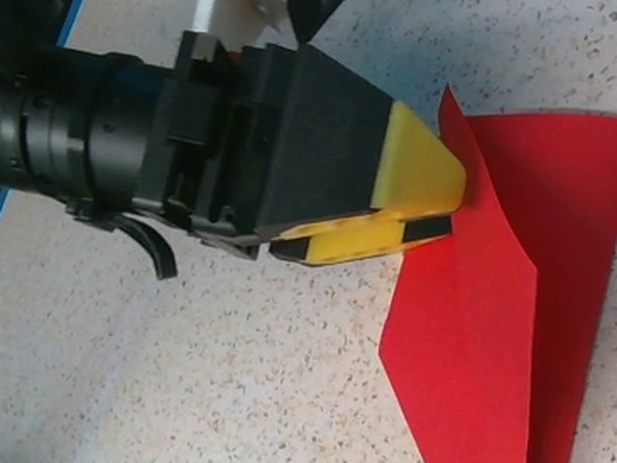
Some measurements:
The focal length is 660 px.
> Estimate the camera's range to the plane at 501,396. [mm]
The plane at 501,396 sits about 213 mm away.
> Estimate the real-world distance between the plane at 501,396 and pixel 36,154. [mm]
approx 179 mm
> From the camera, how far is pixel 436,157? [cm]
I'd say 21.5 cm.
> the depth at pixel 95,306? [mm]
488 mm.
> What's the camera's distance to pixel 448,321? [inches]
About 10.1 in from the camera.
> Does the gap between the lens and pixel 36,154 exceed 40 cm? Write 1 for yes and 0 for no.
0
